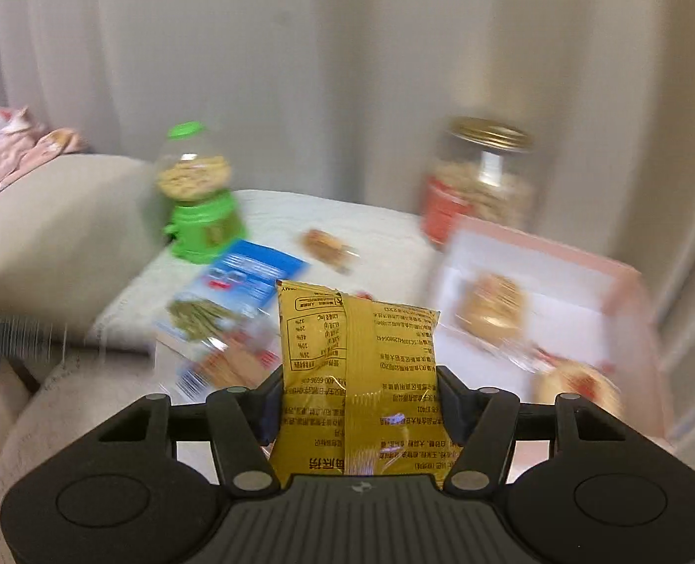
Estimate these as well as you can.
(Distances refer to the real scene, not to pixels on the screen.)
What's the length of the vector from the spot at (479, 15) to the spot at (401, 59)? 10.4 cm.
From the camera, how far is the spot at (401, 59)? 35.3 cm.
Give me the range from the camera to the spot at (362, 57). 36.9 cm.
Could you estimate how far the spot at (678, 224) is from the camera? 29.1 cm.
how far away is the spot at (100, 131) from the camera in this shot 46.1 cm.
